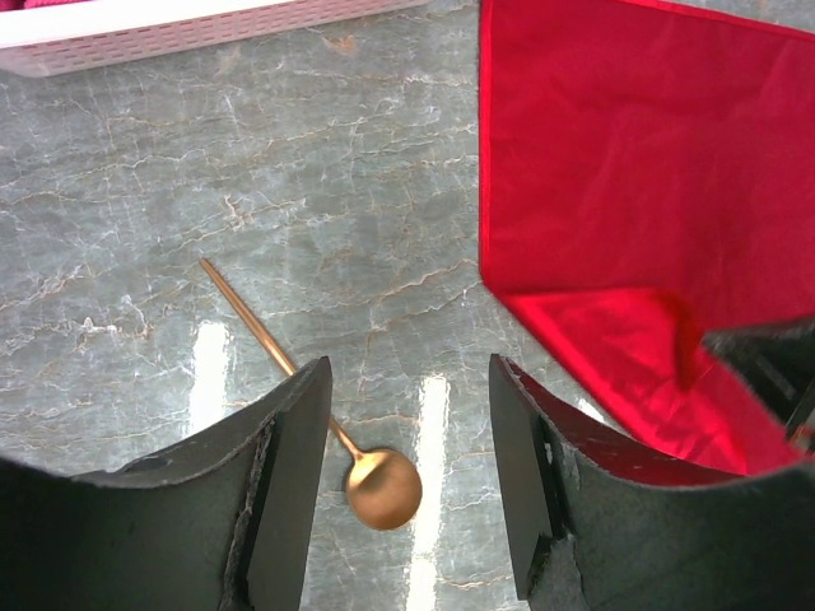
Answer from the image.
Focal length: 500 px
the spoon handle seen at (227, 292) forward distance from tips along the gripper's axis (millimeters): 130
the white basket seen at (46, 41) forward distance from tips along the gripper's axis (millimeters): 143
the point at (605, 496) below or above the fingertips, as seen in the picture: below
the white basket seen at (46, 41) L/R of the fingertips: left
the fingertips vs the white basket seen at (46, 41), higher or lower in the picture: lower
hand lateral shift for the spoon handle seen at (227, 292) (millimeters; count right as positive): -118
